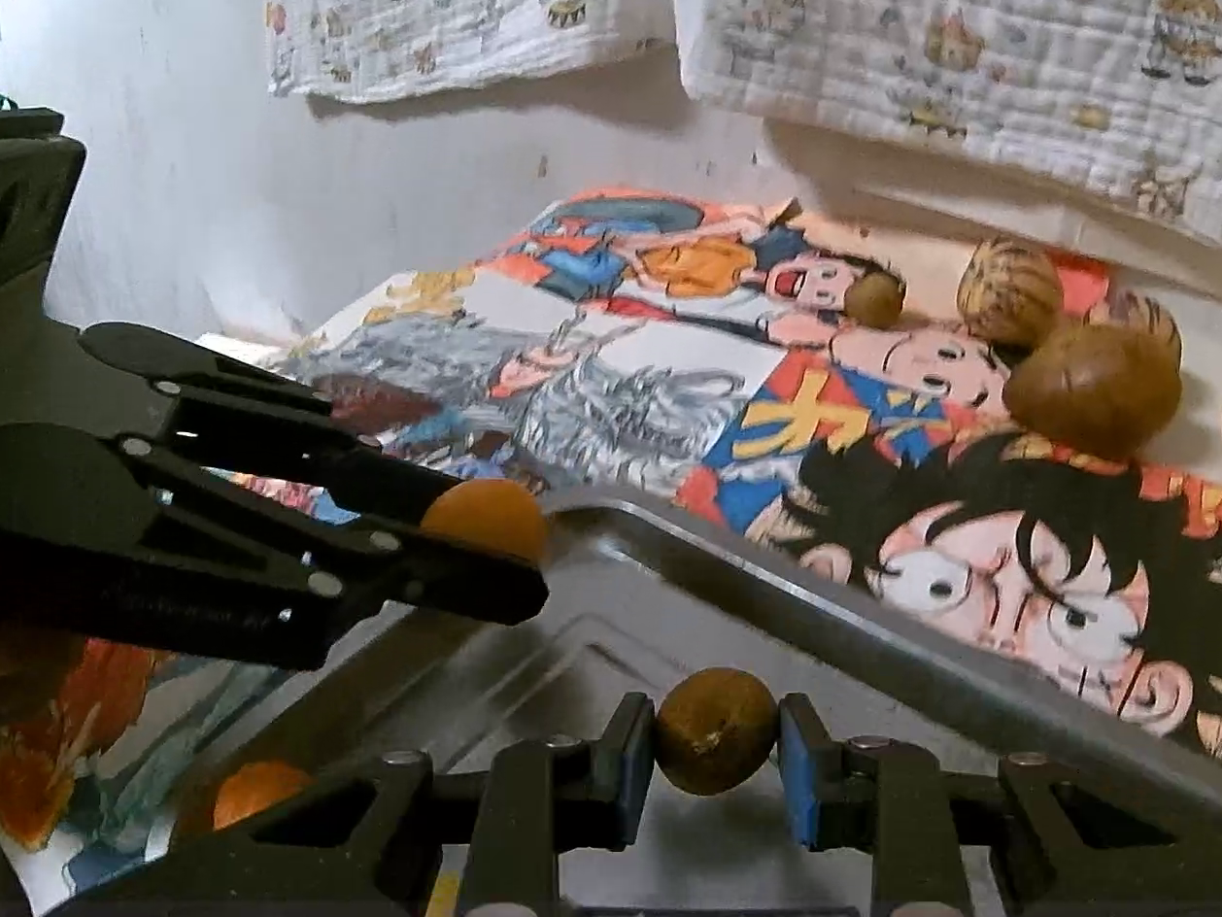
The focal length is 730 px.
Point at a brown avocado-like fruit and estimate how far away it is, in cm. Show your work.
Location: (715, 729)
Edge pixels: (716, 668), (716, 794)
Size in the image = 794 - 668 = 126 px
Actual size ≈ 2.5 cm
Depth = focal length · actual size / size in the image = 730 · 2.5 / 126 = 14.5 cm
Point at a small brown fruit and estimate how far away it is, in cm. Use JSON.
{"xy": [1098, 387], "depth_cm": 24.3}
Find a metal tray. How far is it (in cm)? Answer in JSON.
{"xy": [656, 594], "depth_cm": 22.6}
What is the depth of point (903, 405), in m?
0.295
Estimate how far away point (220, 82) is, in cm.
60.8
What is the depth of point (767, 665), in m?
0.203
